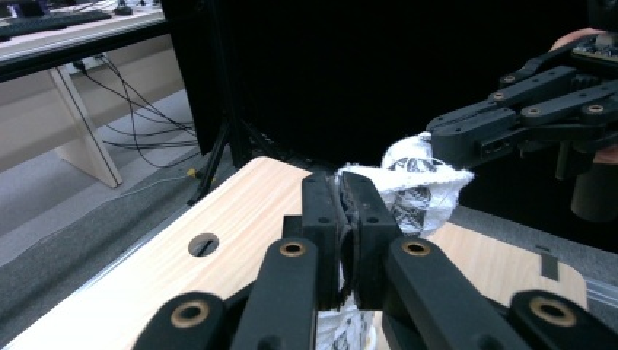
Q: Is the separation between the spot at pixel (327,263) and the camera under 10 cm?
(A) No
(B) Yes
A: B
